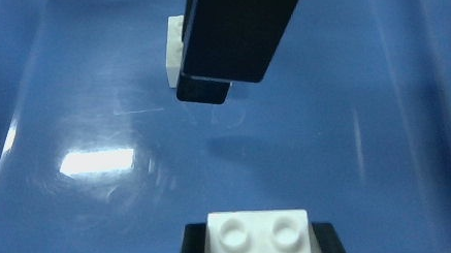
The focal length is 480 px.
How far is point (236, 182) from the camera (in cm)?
22.0
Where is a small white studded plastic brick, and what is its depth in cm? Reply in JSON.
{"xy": [173, 41], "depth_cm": 24.3}
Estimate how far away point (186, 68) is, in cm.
15.1
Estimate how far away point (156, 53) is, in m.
0.261
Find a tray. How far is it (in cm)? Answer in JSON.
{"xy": [57, 174], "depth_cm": 22.4}
